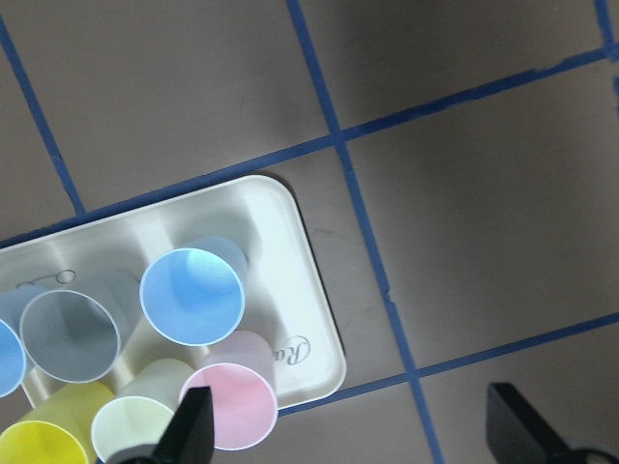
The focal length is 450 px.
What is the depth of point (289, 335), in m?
0.427
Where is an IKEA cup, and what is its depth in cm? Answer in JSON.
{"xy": [242, 364], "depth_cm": 34.3}
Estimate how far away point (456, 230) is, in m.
0.406
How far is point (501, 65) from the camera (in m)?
0.375
